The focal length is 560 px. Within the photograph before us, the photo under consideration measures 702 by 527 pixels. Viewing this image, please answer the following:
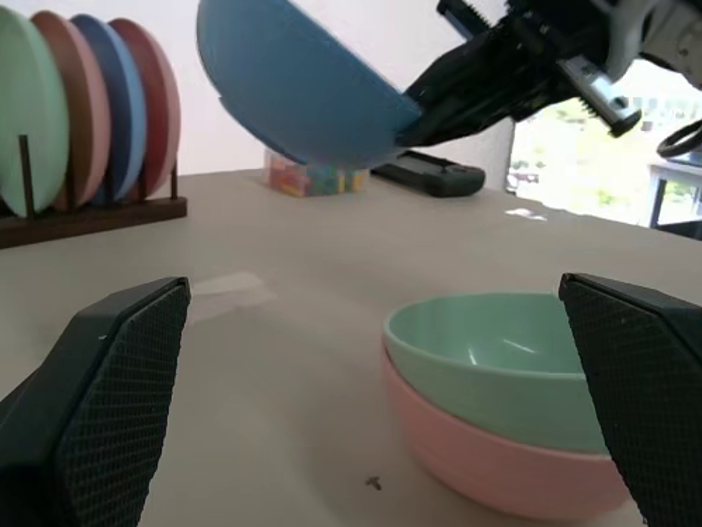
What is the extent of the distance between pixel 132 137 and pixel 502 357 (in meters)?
0.399

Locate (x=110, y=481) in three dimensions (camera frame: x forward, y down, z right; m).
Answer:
(0.067, 0.027, -0.029)

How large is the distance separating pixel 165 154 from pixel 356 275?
23.8 centimetres

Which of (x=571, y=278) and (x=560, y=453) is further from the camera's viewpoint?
(x=560, y=453)

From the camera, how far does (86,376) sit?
6.4 cm

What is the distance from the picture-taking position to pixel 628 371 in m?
0.083

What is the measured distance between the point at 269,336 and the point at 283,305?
0.168 feet

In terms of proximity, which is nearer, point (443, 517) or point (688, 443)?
point (688, 443)

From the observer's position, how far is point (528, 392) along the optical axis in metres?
0.195

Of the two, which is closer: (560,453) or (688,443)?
(688,443)

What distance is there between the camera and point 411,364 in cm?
22.3

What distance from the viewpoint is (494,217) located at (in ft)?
2.361

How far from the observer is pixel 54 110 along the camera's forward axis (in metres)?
0.476

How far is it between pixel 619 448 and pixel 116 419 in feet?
0.237

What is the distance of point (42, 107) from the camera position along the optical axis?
0.473 metres

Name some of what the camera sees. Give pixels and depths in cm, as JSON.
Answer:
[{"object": "pink bowl", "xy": [483, 468], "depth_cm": 21.9}]

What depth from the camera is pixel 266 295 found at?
1.424 ft

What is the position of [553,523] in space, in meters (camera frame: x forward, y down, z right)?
(0.234, 0.107, 0.083)
